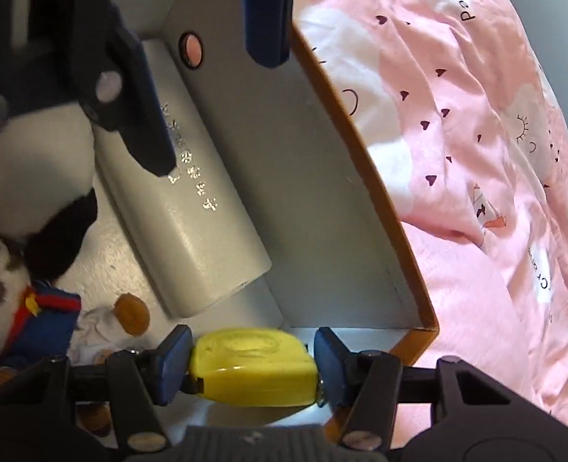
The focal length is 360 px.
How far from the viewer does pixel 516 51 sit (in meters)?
0.490

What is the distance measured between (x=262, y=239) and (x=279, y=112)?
0.083 metres

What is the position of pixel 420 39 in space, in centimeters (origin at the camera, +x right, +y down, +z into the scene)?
(16.6, -22.9, 37.5)

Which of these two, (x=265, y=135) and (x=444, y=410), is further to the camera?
(x=265, y=135)

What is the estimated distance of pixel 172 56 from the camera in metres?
0.199

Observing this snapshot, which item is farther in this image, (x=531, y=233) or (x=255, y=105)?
(x=531, y=233)

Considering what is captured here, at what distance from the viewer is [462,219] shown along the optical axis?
0.334 m

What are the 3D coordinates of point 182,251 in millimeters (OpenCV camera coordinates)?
(-52, 10, 182)

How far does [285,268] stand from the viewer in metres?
0.214

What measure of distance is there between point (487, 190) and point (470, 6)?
28.6 cm

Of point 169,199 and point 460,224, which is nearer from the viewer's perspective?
point 169,199

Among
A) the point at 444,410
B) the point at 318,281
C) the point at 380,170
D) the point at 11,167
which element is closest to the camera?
the point at 444,410

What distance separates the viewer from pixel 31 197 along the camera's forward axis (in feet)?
0.391

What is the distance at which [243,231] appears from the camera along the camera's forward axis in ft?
0.667

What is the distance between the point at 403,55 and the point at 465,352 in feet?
0.885

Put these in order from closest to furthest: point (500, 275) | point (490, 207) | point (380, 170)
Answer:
1. point (380, 170)
2. point (500, 275)
3. point (490, 207)

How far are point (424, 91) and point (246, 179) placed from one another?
0.822 feet

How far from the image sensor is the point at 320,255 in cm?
18.6

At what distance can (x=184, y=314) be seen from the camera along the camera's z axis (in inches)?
7.26

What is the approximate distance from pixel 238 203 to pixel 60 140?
106 millimetres

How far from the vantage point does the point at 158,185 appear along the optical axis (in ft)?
0.598

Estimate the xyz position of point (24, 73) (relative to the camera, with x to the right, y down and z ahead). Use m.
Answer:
(-0.046, -0.029, 0.049)

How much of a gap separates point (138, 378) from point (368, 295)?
119mm
